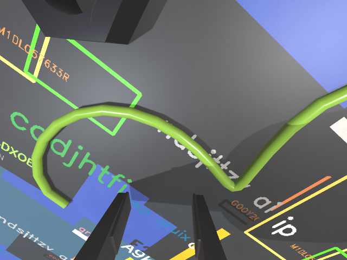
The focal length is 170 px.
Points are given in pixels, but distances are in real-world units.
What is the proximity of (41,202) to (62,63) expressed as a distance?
0.12 metres

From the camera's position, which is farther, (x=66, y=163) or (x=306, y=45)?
(x=66, y=163)

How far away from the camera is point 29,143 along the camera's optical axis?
0.11 meters

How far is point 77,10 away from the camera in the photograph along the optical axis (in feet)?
0.23

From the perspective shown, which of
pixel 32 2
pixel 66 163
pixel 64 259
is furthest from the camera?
pixel 64 259

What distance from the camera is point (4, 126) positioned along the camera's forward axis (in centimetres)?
10.6

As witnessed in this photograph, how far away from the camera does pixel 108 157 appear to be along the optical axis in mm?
104

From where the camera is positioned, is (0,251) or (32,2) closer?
(32,2)

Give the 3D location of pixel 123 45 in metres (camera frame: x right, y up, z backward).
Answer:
(-0.023, 0.038, -0.075)

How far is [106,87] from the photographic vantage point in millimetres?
85

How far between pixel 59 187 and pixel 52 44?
0.10 meters

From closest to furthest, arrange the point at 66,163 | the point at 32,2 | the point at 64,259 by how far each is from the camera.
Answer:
the point at 32,2, the point at 66,163, the point at 64,259

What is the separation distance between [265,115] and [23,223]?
21.9cm

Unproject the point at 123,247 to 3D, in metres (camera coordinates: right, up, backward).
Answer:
(-0.044, -0.103, -0.146)

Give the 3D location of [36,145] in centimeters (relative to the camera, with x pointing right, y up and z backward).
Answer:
(-8.3, -0.9, -10.1)

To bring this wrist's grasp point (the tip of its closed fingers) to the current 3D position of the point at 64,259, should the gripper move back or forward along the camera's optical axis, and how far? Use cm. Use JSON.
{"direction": "forward", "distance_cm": 6.2}

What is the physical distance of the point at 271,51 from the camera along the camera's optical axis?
6.8 centimetres

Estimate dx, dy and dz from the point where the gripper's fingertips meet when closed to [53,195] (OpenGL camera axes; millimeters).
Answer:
(-79, -2, -12)

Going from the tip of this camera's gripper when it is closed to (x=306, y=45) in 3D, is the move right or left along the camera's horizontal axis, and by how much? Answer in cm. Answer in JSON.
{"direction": "right", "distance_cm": 6.0}

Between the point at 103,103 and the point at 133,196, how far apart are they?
0.07m

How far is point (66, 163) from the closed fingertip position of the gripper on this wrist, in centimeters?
6.8

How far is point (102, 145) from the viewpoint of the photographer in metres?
0.10

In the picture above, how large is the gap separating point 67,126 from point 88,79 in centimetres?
3.4

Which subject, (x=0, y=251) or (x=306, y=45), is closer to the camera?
(x=306, y=45)

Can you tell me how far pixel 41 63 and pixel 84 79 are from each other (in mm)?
23

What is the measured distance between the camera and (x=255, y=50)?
2.70 inches

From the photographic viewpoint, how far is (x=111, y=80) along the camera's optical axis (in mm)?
83
